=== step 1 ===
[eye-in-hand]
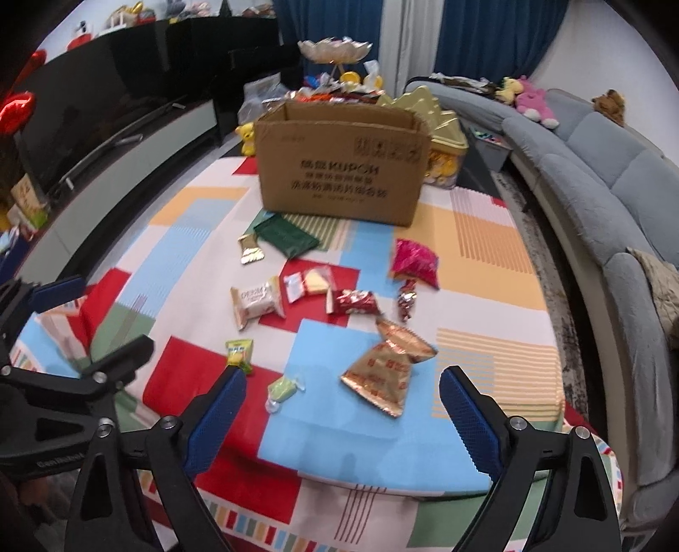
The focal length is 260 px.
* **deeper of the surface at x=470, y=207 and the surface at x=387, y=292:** the surface at x=470, y=207
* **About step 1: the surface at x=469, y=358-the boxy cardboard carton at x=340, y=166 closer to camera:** the surface at x=469, y=358
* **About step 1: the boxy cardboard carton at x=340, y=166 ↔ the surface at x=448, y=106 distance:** 69.3 inches
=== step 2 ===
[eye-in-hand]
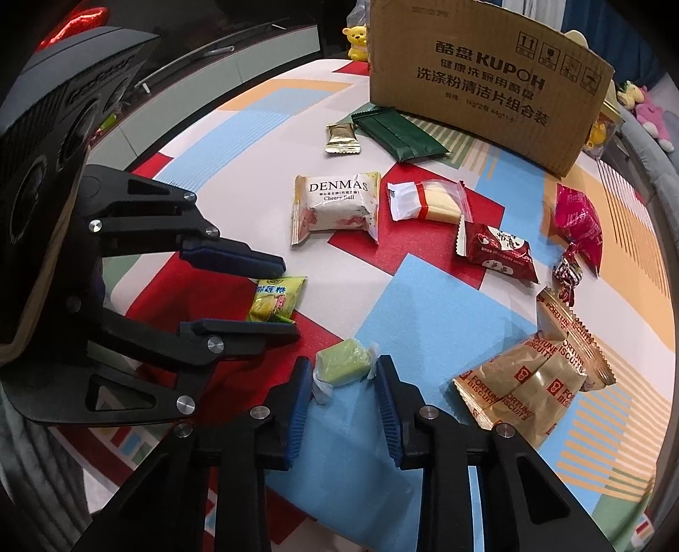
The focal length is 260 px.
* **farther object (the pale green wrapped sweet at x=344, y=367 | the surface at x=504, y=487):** the pale green wrapped sweet at x=344, y=367
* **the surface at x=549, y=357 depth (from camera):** 3.4 inches
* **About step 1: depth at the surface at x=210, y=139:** 58.5 inches
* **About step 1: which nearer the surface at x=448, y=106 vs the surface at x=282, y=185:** the surface at x=282, y=185
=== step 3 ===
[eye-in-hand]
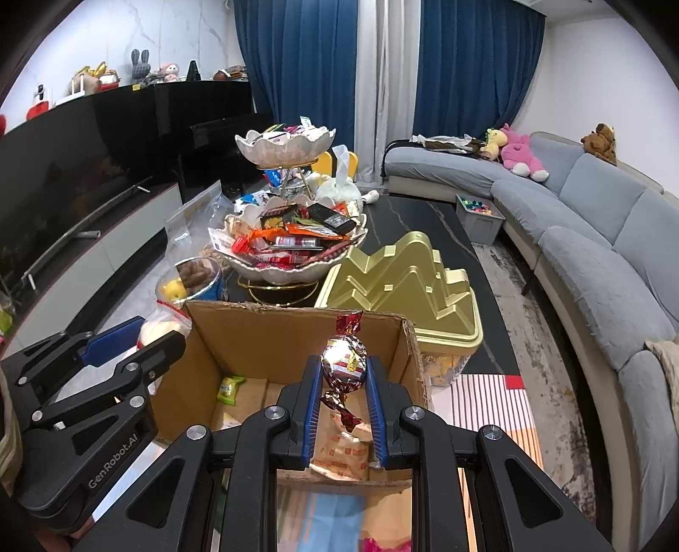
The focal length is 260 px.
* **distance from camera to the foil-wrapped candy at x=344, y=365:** 4.4 inches
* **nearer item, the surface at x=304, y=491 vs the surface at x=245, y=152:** the surface at x=304, y=491
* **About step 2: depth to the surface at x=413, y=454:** 2.5 inches
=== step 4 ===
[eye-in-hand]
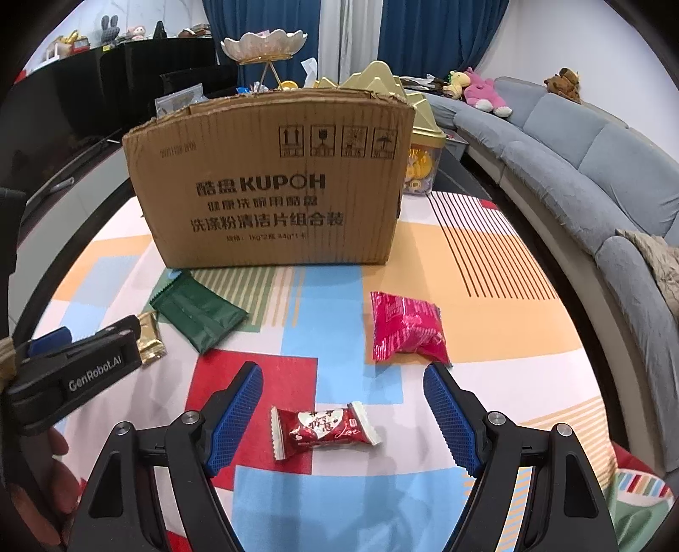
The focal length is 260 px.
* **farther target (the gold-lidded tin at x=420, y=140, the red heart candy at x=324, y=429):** the gold-lidded tin
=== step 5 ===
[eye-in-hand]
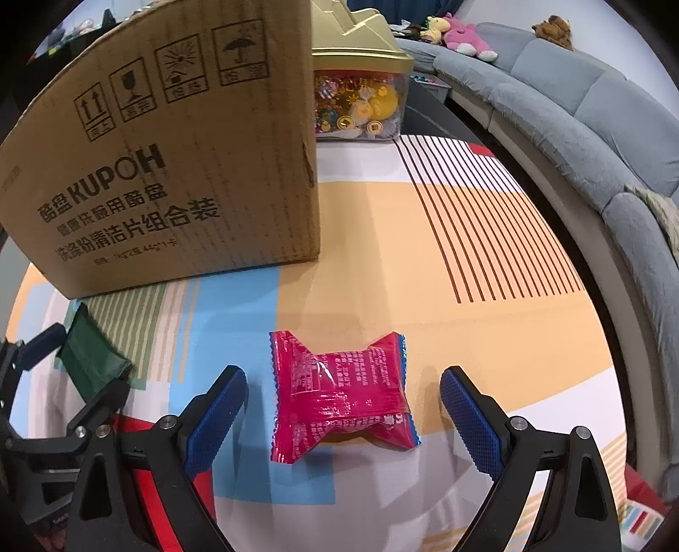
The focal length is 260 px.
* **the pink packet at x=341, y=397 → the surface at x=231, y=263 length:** 4.1 inches
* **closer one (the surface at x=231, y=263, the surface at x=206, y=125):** the surface at x=206, y=125
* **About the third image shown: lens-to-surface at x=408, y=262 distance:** 10.7 inches
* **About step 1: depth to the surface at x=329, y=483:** 7.5 inches
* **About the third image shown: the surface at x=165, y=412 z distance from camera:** 7.5 inches
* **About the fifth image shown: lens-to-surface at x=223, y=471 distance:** 3.8 inches
